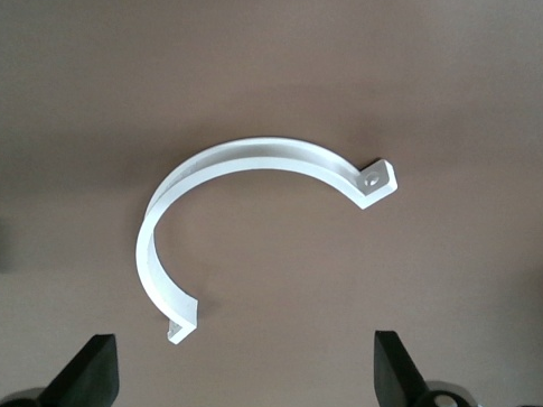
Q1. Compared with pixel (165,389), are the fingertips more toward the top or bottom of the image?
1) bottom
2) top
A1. 2

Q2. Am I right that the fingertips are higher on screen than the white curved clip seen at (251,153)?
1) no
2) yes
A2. 1

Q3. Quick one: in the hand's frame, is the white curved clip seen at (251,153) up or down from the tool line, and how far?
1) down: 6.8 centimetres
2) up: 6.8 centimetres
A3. 2

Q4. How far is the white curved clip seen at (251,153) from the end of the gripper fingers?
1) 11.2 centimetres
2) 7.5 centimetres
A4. 1

